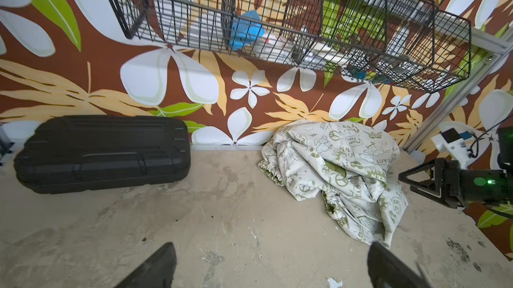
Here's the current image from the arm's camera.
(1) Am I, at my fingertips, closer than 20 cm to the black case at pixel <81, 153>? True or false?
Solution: False
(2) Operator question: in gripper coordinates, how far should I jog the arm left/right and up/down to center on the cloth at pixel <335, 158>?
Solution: Right by 15.4 cm; down by 15.1 cm
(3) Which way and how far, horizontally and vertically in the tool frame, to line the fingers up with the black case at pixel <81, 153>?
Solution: Left by 32.1 cm; down by 7.2 cm
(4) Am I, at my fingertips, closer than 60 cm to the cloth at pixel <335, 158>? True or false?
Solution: True
